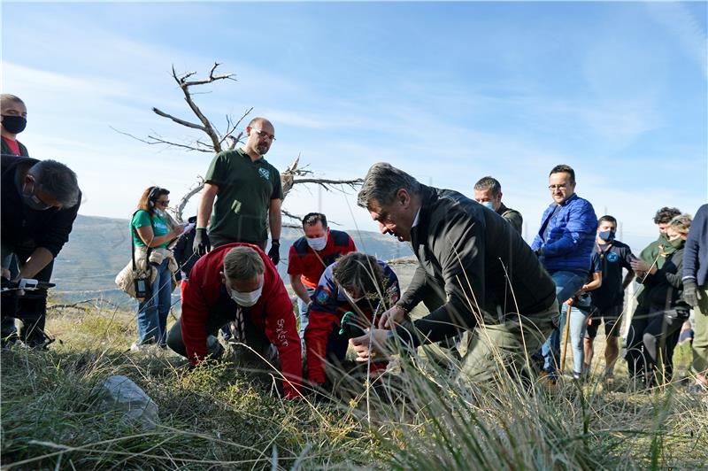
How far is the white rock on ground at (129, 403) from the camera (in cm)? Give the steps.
Edges: (103, 381), (158, 420)
Physical size ≈ 32.0 cm
Size in pixels = sqrt((158 - 103)^2 + (420 - 381)^2) = 67 px
Focal length ≈ 510 px
Depth = focal length * physical size / size in pixels = 510 * 32.0 / 67 = 243.6 cm
